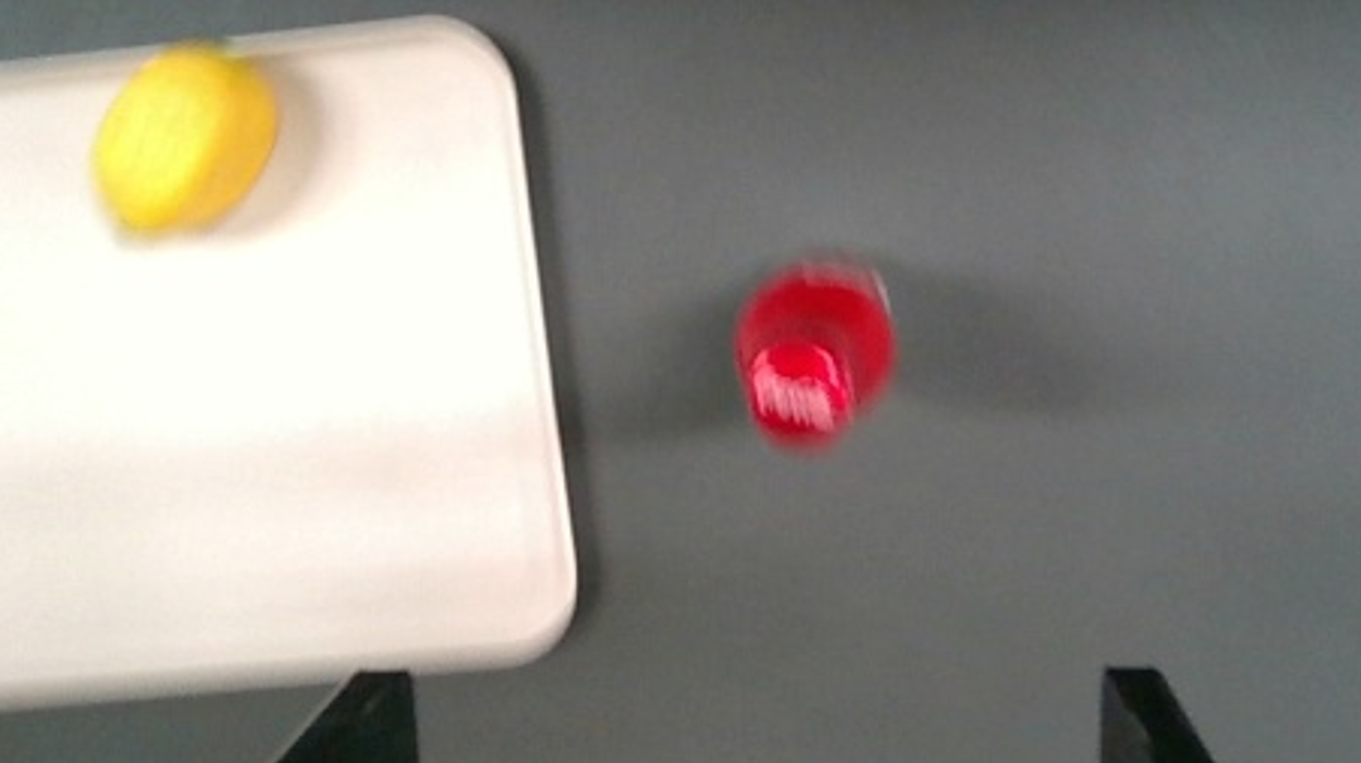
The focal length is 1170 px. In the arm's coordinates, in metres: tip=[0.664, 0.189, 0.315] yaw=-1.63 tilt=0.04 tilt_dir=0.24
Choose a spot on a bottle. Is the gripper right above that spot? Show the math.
Bottle: at (801, 348)
Spot straight below the gripper: (796, 430)
Offset right in the image ~ 0.002 m
Offset up in the image ~ 0.023 m
Image right, in the arm's axes = (cos(yaw), sin(yaw)) = (cos(-1.63), sin(-1.63)) = (-0.059, -0.998)
Image up, in the arm's axes = (-sin(yaw), cos(yaw)) = (0.998, -0.059)
Move = offset right * image right + offset up * image up = 0.002 * (-0.059, -0.998) + 0.023 * (0.998, -0.059) = (0.023, -0.003) m
Target = tip + move = (0.664, 0.189) + (0.023, -0.003) = (0.687, 0.186) m
Distance to move = sqrt(0.023**2 + (-0.003)**2) = 0.023 m
Lined up (within 0.02 m)? 0.023 >= 0.02, so no
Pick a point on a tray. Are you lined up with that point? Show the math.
Tray: at (245, 453)
Spot straight below the gripper: (796, 430)
Offset right in the image ~ -0.232 m
Offset up in the image ~ -0.037 m
Image right, in the arm's axes = (cos(yaw), sin(yaw)) = (cos(-1.63), sin(-1.63)) = (-0.059, -0.998)
Image up, in the arm's axes = (-sin(yaw), cos(yaw)) = (0.998, -0.059)
Move = offset right * image right + offset up * image up = -0.232 * (-0.059, -0.998) + (-0.037) * (0.998, -0.059) = (-0.023, 0.234) m
Target = tip + move = (0.664, 0.189) + (-0.023, 0.234) = (0.641, 0.423) m
Distance to move = sqrt((-0.023)**2 + 0.234**2) = 0.235 m
Lined up (within 0.02 m)? 0.235 >= 0.02, so no
